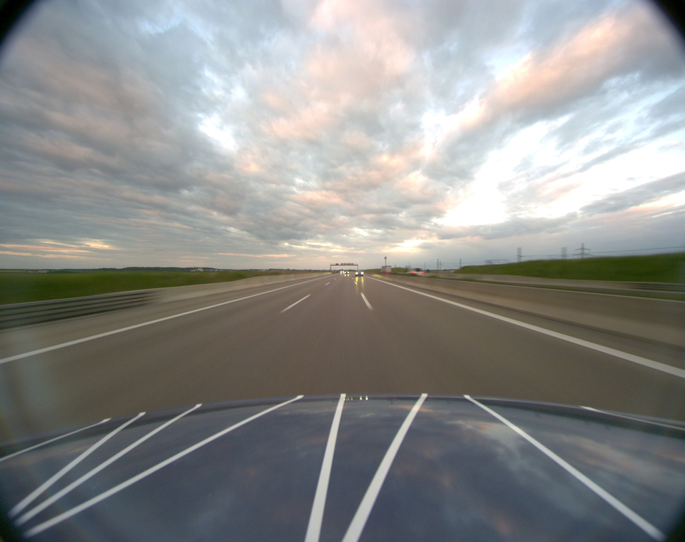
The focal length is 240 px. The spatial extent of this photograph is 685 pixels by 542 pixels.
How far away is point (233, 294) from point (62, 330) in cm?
1096

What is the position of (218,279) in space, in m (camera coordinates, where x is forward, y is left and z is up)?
(23.83, 12.36, -0.62)

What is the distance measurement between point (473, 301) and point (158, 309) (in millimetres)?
14956

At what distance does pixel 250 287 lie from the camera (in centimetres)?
2437

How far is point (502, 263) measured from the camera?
1880 inches

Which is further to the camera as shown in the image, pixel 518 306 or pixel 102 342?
pixel 518 306

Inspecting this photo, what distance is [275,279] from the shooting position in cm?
3294

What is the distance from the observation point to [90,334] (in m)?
7.15

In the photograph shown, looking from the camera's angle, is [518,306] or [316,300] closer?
[518,306]

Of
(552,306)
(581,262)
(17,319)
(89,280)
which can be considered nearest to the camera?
(552,306)

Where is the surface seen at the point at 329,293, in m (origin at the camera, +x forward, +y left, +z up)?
(17.93, 1.10, -1.46)

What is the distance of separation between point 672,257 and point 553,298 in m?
29.1

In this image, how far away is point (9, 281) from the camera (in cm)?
963

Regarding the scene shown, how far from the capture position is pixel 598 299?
6.50 metres

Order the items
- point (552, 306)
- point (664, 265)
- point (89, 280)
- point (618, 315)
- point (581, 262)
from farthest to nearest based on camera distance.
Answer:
1. point (581, 262)
2. point (664, 265)
3. point (89, 280)
4. point (552, 306)
5. point (618, 315)

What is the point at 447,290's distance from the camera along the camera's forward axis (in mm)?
14101

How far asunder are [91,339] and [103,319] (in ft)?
13.6

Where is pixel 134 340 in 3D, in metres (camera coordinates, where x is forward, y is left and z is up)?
(6.30, 5.50, -1.74)

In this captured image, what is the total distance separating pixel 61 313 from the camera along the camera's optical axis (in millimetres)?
10063

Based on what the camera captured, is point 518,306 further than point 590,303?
Yes

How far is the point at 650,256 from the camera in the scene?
2470 centimetres

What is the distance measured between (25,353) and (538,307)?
13312 millimetres

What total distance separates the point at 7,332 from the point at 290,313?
819cm
